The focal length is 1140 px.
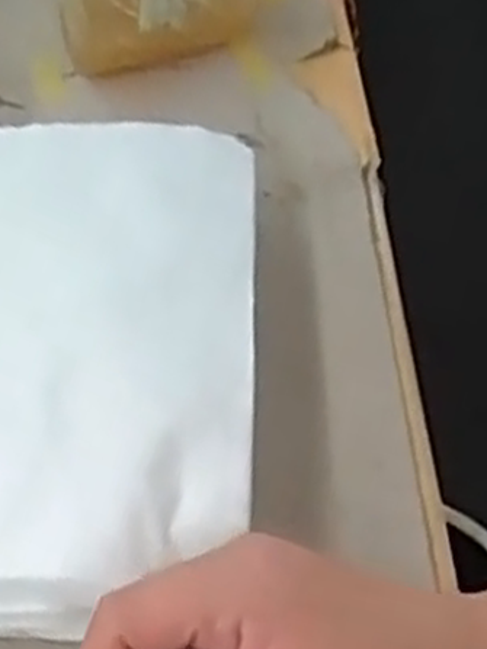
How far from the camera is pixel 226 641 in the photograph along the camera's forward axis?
33.0 cm

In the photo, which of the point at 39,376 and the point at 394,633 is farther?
the point at 39,376

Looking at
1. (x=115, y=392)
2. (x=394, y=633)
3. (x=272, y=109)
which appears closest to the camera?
(x=394, y=633)

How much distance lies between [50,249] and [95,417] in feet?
0.292

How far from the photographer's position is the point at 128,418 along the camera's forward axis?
0.398 meters

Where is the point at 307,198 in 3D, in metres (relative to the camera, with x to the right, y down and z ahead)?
(0.030, -0.060, 0.543)

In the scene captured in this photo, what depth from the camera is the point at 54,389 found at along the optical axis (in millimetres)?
400

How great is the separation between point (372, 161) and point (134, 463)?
0.233m

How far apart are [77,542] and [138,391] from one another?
0.063m

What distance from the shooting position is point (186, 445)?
396 millimetres

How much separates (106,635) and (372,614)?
0.079 m

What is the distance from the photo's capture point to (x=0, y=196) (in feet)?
1.531

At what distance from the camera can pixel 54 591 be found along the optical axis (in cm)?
36.6

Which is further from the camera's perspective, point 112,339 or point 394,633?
point 112,339

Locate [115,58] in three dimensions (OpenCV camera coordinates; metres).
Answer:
(-0.067, -0.139, 0.595)

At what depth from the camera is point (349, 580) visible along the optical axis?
351mm

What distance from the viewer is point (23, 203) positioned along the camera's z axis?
46.7 centimetres

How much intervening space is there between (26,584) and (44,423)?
57mm

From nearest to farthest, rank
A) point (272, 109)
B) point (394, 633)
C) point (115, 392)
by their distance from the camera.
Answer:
point (394, 633)
point (115, 392)
point (272, 109)

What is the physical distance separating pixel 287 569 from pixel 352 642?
0.028m

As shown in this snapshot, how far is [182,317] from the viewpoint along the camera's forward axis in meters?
0.438

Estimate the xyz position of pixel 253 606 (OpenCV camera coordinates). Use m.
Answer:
(0.003, 0.081, 0.329)
